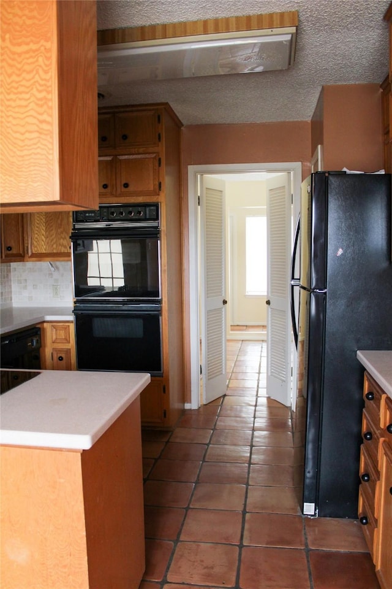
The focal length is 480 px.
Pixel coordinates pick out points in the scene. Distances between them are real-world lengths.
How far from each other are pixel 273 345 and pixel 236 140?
186cm

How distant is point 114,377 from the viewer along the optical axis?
1.92 metres

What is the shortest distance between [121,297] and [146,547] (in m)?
1.80

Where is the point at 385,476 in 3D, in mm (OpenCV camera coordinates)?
(747, 716, 1881)

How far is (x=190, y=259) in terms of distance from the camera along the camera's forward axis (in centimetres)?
417

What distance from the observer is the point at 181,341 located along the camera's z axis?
163 inches

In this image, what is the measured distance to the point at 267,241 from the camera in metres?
4.43

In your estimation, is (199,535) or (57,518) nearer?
(57,518)

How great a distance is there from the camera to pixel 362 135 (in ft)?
10.3

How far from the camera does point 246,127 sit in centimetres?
406

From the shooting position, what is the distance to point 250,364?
5.82m

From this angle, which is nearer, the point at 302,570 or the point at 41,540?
the point at 41,540

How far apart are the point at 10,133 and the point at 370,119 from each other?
8.02ft

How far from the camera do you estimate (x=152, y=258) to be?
138 inches

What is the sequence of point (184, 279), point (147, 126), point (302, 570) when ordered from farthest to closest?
point (184, 279)
point (147, 126)
point (302, 570)

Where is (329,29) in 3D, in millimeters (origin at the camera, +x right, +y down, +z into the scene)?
(648, -1285, 2320)

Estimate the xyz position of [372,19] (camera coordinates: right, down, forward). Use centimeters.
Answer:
(82, -128, 221)

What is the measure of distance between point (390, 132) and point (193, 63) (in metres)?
1.08

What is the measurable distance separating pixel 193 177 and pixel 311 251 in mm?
2010

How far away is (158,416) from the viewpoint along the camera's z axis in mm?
3670

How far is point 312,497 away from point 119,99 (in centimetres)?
284

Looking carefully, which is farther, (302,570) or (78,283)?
(78,283)

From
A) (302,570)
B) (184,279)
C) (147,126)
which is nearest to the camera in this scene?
(302,570)
